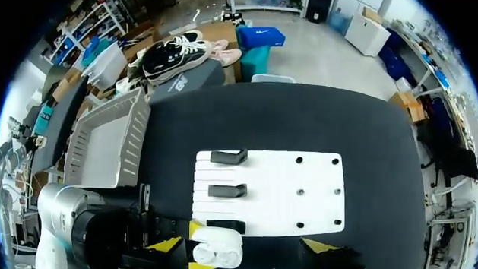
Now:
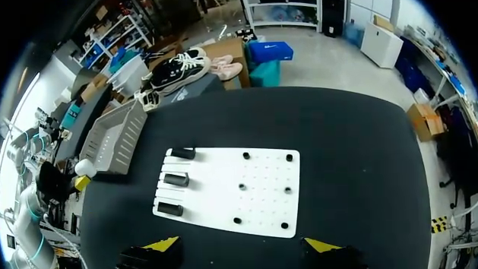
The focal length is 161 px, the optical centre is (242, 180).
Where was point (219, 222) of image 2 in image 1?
[282, 229]
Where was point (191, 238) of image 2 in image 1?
[250, 250]
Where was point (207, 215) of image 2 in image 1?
[267, 225]
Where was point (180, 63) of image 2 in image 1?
[178, 47]
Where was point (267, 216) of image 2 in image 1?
[324, 216]
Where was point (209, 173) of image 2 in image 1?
[260, 180]
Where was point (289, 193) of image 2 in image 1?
[339, 194]
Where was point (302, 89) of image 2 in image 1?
[330, 90]
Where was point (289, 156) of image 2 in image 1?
[335, 160]
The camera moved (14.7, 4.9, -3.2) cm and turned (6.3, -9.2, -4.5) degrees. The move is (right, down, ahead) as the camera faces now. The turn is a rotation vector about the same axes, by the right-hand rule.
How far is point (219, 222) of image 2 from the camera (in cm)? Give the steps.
In image 1: (282, 229)
Lens distortion: small
Corrected for the turn = (282, 229) rotated by (-6.3, 9.2, 4.5) degrees = (308, 257)
Parallax in x = 308 - 219 = 89 px
Pixels from centre = 308 - 242 = 66 px
Depth = (focal length * move right - pixels from centre * move ahead) / parallax = (161 * 14.7 - 66 * (-3.2)) / 89 = (2366.7 - (-211.2)) / 89 = 2577.9 / 89 = 29.0 cm
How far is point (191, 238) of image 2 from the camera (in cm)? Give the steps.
In image 1: (250, 250)
Lens distortion: too large to triangulate
Estimated depth ≈ 29.0 cm
